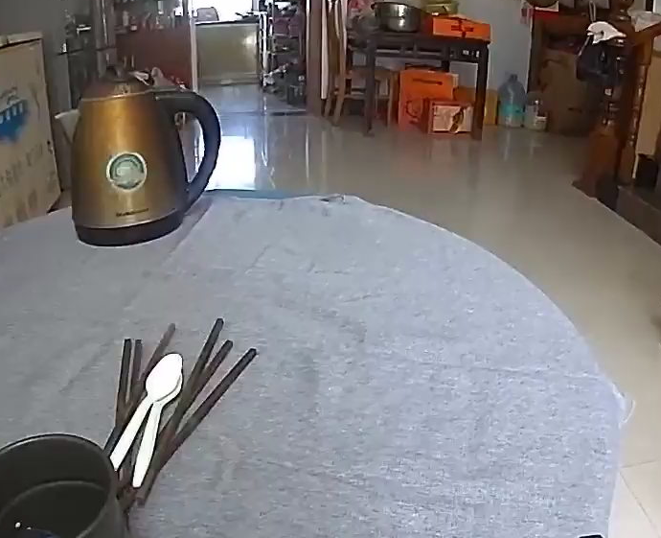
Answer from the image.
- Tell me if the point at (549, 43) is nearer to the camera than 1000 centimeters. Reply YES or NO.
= YES
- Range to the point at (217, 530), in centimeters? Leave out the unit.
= 34.0
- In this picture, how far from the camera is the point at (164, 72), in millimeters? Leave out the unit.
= 4521
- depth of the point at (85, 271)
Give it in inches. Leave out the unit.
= 26.6
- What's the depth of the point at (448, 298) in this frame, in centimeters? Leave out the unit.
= 62.8
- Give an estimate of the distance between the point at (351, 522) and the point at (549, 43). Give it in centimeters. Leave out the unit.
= 526.5
